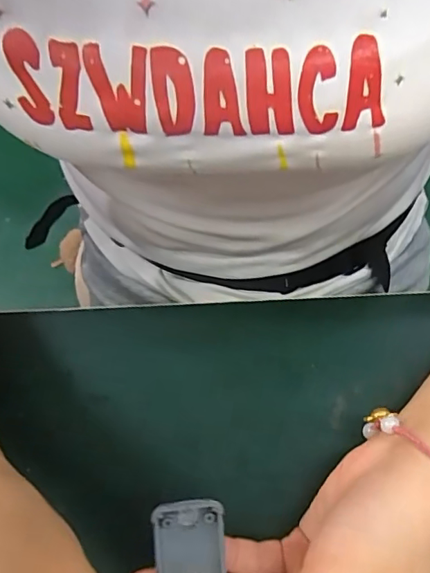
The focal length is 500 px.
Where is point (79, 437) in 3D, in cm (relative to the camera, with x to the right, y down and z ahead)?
(-7.0, 8.2, 26.8)

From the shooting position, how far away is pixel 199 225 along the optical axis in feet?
1.099

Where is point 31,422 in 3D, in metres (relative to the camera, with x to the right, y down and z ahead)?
(-0.095, 0.075, 0.273)

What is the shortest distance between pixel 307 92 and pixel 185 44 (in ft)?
0.148

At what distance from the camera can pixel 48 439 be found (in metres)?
0.267

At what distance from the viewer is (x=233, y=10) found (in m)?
0.188

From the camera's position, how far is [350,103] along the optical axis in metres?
0.195

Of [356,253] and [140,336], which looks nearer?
[140,336]

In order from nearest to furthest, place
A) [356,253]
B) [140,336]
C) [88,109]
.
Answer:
[88,109] < [140,336] < [356,253]

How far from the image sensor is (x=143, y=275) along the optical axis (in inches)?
16.59

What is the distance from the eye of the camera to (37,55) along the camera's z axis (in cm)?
20.4

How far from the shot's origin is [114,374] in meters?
0.284

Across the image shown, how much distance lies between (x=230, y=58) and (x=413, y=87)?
0.068 metres

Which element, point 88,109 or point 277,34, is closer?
point 277,34

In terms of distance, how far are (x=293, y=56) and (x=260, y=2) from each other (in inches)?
0.74

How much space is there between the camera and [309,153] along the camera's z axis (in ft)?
0.720

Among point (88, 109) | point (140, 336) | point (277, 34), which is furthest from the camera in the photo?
point (140, 336)

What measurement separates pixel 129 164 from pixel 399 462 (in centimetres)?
17.2

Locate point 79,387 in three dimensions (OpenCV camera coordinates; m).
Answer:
(-0.072, 0.058, 0.282)

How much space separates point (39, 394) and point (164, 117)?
0.161 metres

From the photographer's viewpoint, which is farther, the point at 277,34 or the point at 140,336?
the point at 140,336

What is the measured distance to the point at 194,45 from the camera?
7.64 inches
